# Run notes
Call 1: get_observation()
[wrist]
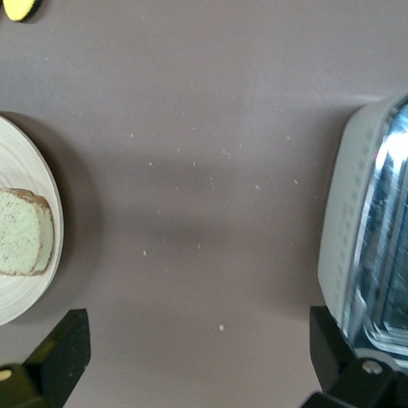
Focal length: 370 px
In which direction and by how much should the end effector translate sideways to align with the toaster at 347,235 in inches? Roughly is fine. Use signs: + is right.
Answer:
5
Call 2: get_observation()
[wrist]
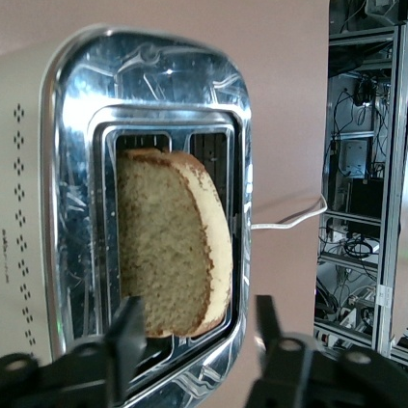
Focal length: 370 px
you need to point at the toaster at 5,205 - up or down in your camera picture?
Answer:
up
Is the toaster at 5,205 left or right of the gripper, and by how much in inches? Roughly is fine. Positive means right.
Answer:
-4
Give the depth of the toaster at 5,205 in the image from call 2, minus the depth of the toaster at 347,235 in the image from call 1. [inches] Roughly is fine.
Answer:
-4
